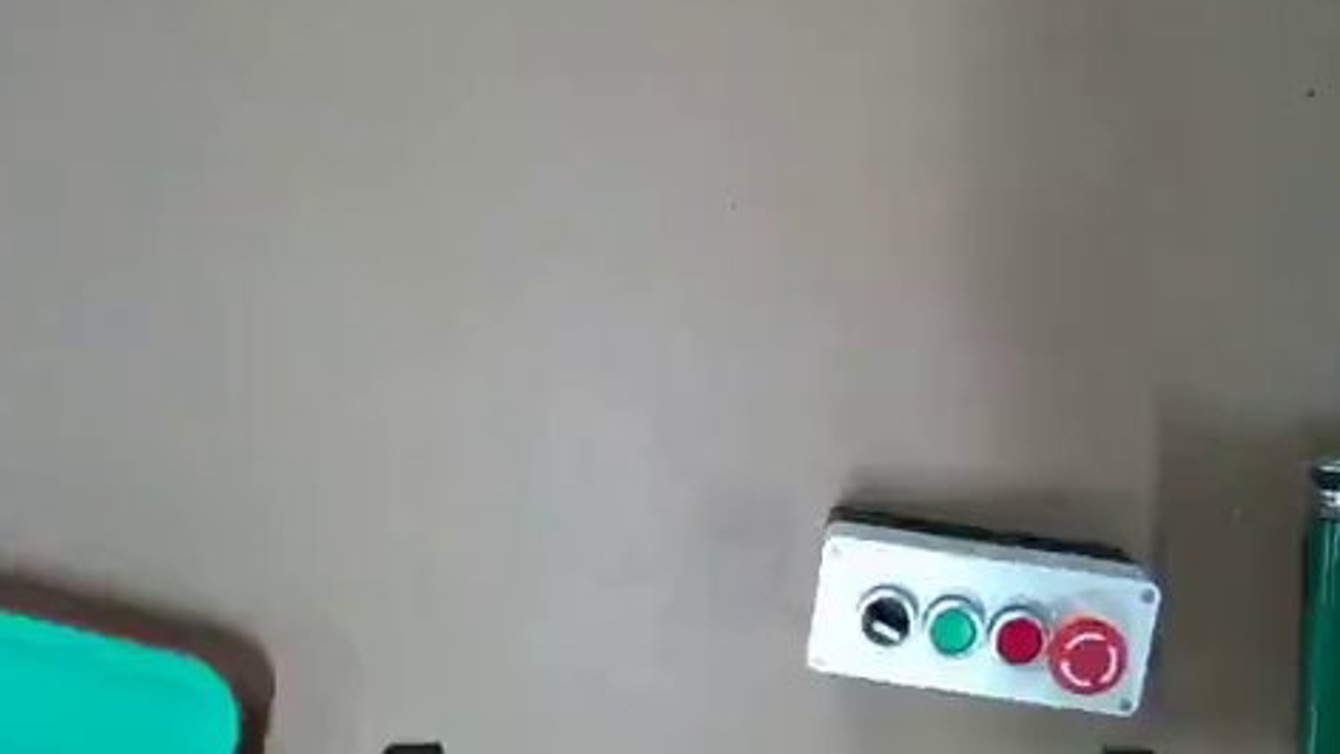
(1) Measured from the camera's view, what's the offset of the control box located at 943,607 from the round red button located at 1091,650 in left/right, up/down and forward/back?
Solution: left 7.0 centimetres, up 1.9 centimetres, forward 1.1 centimetres
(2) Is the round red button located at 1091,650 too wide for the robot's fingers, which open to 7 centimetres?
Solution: nope
